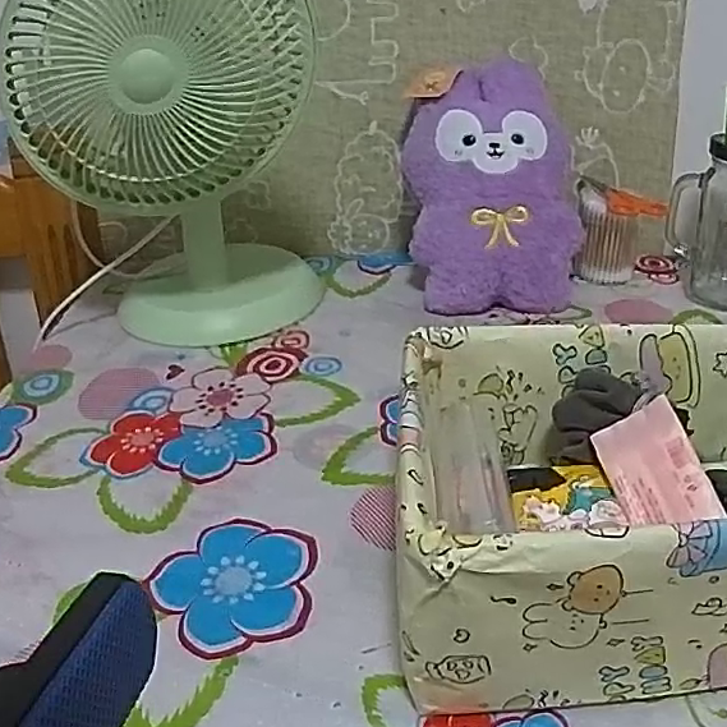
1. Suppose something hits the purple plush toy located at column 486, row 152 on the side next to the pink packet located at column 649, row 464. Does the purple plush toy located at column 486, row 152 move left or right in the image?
left
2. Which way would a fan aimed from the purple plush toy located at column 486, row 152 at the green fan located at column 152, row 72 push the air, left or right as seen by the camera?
left
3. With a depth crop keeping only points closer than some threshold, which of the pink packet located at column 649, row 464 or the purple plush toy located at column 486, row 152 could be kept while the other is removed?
the pink packet
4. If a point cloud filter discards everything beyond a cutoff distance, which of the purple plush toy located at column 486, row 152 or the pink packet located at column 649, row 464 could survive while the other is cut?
the pink packet
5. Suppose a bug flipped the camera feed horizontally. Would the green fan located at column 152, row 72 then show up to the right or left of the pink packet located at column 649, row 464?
right
